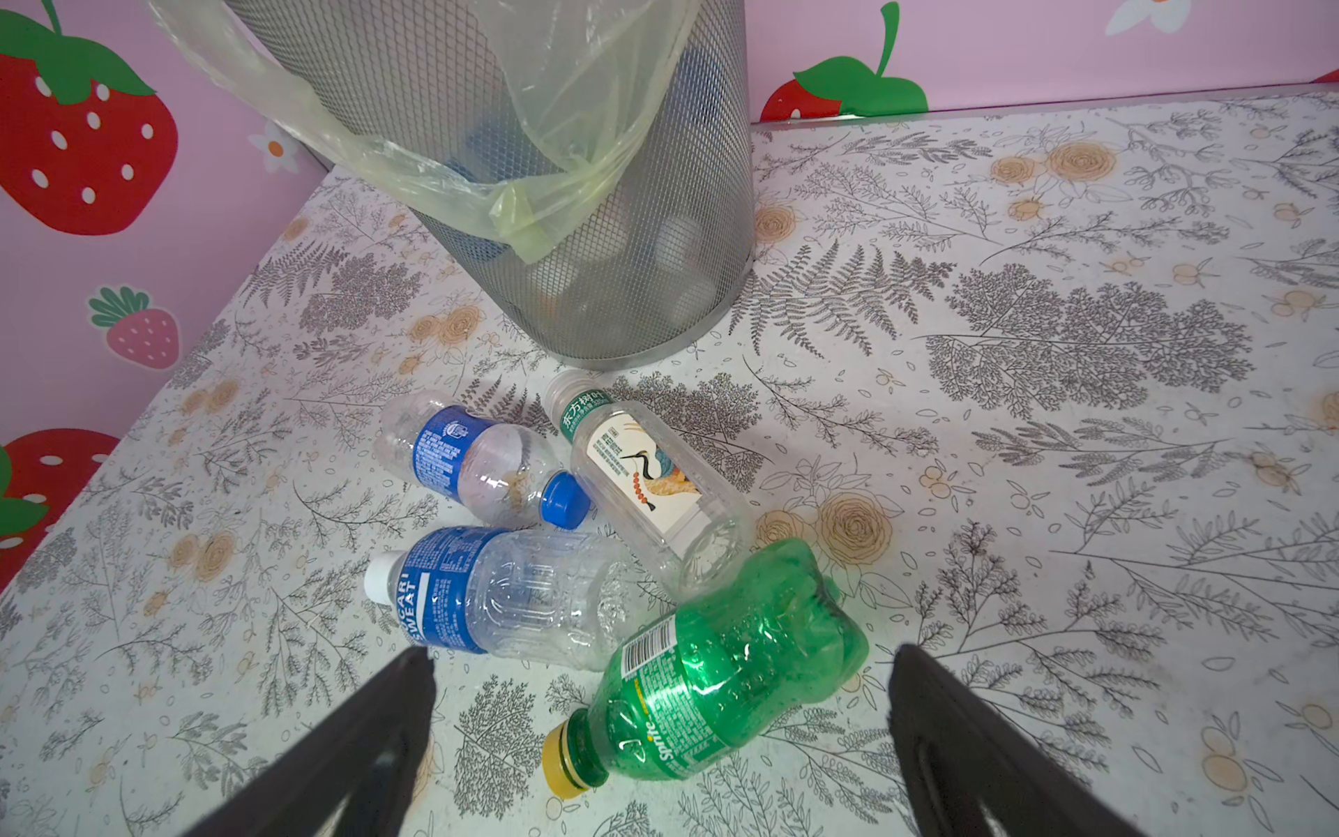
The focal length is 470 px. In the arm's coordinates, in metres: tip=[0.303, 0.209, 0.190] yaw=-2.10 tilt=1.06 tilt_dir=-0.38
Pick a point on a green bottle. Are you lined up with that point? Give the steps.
Green bottle: at (760, 646)
Going straight down, the gripper lands at: (733, 701)
Error right in the picture ~ 0.014 m
Error up in the picture ~ 0.018 m
Picture right, in the arm's axes = (cos(yaw), sin(yaw)) = (cos(-2.10), sin(-2.10)) = (-0.505, -0.863)
Picture up, in the arm's axes = (-sin(yaw), cos(yaw)) = (0.863, -0.505)
Move = error right * picture right + error up * picture up = 0.014 * (-0.505, -0.863) + 0.018 * (0.863, -0.505) = (0.008, -0.021) m
New position = tip + move = (0.303, 0.209) + (0.008, -0.021) = (0.311, 0.188) m
Length of the move = sqrt(0.008**2 + (-0.021)**2) = 0.022 m
Lined up (within 0.02 m)? 0.022 >= 0.02, so no
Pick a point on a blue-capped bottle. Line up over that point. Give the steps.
Blue-capped bottle: at (495, 466)
Going straight down, the gripper lands at: (733, 701)
Error right in the picture ~ -0.135 m
Error up in the picture ~ 0.119 m
Picture right, in the arm's axes = (cos(yaw), sin(yaw)) = (cos(-2.10), sin(-2.10)) = (-0.505, -0.863)
Picture up, in the arm's axes = (-sin(yaw), cos(yaw)) = (0.863, -0.505)
Move = error right * picture right + error up * picture up = -0.135 * (-0.505, -0.863) + 0.119 * (0.863, -0.505) = (0.171, 0.056) m
New position = tip + move = (0.303, 0.209) + (0.171, 0.056) = (0.474, 0.265) m
Length of the move = sqrt(0.171**2 + 0.056**2) = 0.180 m
Lined up already (within 0.02 m)? 0.180 >= 0.02, so no
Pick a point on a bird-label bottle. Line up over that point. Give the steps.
Bird-label bottle: at (681, 518)
Going straight down, the gripper lands at: (733, 701)
Error right in the picture ~ -0.017 m
Error up in the picture ~ 0.071 m
Picture right, in the arm's axes = (cos(yaw), sin(yaw)) = (cos(-2.10), sin(-2.10)) = (-0.505, -0.863)
Picture up, in the arm's axes = (-sin(yaw), cos(yaw)) = (0.863, -0.505)
Move = error right * picture right + error up * picture up = -0.017 * (-0.505, -0.863) + 0.071 * (0.863, -0.505) = (0.070, -0.021) m
New position = tip + move = (0.303, 0.209) + (0.070, -0.021) = (0.373, 0.188) m
Length of the move = sqrt(0.070**2 + (-0.021)**2) = 0.073 m
Lined up already (within 0.02 m)? 0.073 >= 0.02, so no
